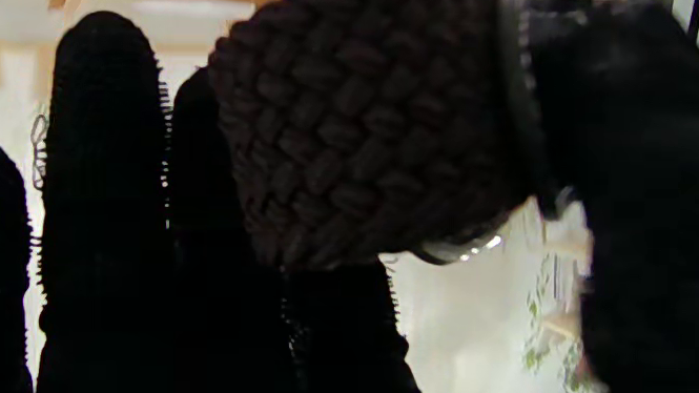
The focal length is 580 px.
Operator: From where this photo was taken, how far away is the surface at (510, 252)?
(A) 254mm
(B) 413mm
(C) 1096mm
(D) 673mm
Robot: C
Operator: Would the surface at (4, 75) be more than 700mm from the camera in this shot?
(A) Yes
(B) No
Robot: B
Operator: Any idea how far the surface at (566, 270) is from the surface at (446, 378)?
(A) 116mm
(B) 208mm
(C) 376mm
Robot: C
